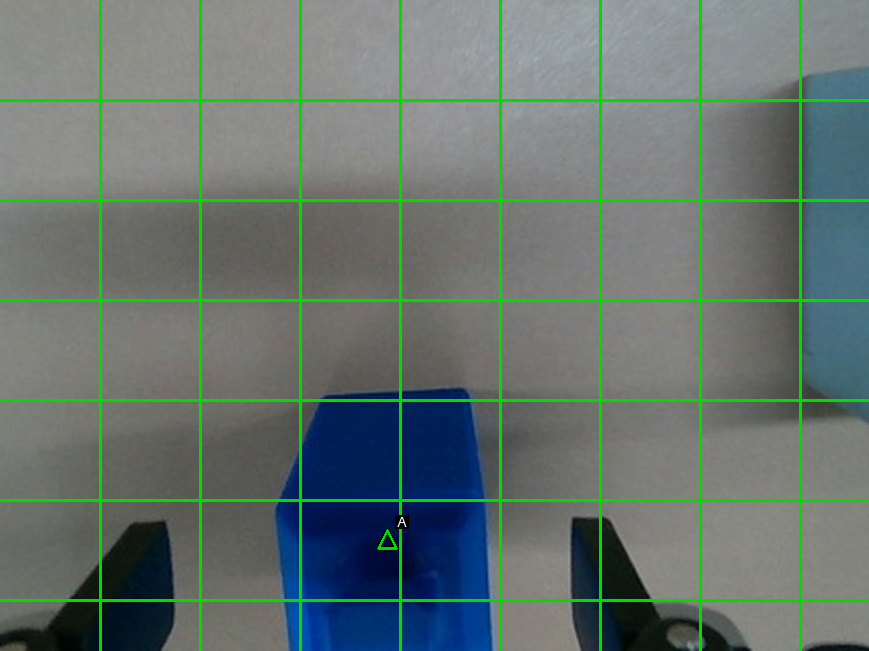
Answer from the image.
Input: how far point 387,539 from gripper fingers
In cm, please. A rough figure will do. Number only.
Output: 1
